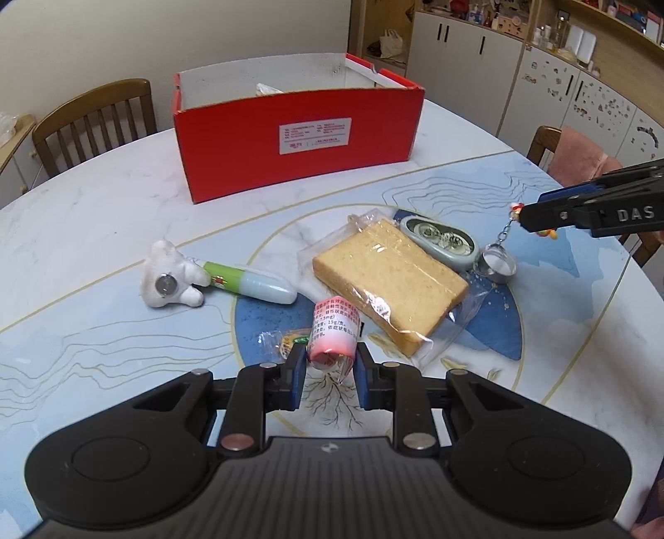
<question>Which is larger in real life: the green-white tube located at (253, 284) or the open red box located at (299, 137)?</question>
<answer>open red box</answer>
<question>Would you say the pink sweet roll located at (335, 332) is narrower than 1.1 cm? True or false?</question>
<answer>false</answer>
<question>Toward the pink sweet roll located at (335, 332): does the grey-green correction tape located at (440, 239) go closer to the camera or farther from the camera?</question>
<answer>closer</answer>
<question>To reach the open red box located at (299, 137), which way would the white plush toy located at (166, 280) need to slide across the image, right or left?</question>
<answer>right</answer>
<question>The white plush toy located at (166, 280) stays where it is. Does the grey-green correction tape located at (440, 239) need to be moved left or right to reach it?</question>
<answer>left</answer>
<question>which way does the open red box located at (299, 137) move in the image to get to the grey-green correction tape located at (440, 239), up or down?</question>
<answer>down</answer>
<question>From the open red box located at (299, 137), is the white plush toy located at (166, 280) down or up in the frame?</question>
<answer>down</answer>
